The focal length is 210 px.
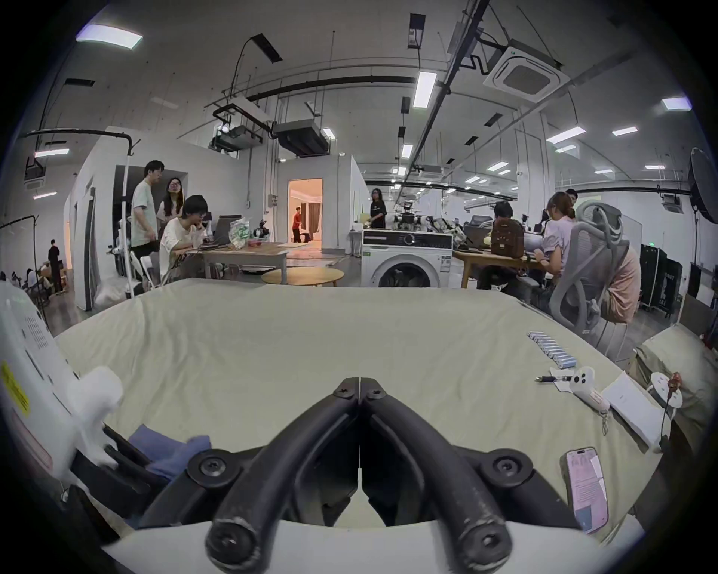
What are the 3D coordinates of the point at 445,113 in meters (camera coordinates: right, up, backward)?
(2.834, 5.685, -5.028)

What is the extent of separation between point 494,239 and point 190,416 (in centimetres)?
166.7

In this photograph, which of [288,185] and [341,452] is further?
[288,185]

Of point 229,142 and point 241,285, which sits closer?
point 241,285

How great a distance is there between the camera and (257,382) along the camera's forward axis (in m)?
0.35

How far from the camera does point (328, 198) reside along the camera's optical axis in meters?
5.88

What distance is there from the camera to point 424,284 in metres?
1.38

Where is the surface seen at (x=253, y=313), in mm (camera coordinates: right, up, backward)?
(-366, -92, -681)

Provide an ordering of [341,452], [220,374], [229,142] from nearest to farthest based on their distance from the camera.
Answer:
1. [341,452]
2. [220,374]
3. [229,142]

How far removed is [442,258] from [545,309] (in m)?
0.77

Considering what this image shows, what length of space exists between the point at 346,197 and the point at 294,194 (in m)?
1.73

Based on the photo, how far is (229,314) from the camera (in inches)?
25.65

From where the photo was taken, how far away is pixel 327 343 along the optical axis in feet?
1.70

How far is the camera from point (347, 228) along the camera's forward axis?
20.034ft

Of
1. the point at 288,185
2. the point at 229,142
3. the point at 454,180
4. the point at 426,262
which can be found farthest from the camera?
the point at 454,180

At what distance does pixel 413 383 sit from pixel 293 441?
366mm

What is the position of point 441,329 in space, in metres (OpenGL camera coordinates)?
(0.248, -0.128, -0.601)

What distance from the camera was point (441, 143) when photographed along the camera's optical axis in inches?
259.96

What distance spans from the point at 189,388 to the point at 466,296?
3.481ft

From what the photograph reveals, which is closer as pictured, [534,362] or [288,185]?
[534,362]

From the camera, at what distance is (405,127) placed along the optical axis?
597.9cm

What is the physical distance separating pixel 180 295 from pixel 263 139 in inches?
241.68

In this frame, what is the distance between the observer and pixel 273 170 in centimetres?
545.9
